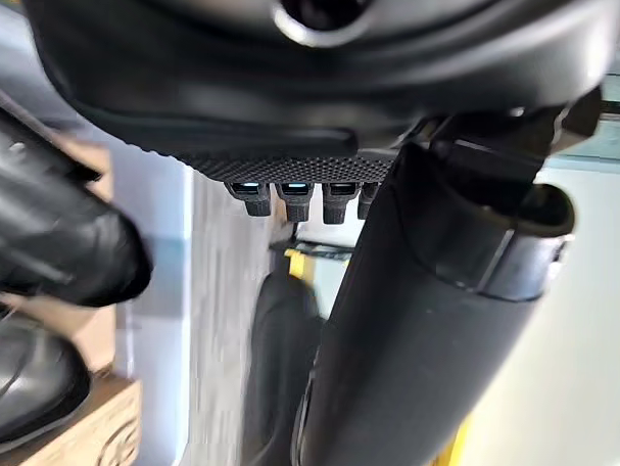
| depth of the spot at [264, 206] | 151 mm. |
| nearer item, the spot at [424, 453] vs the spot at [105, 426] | The spot at [424, 453]. |
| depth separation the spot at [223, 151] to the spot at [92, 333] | 317 mm. |
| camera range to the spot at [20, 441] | 261 mm. |
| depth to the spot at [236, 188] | 128 mm. |
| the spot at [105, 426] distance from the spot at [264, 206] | 400 mm. |
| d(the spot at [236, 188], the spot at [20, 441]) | 323 mm. |
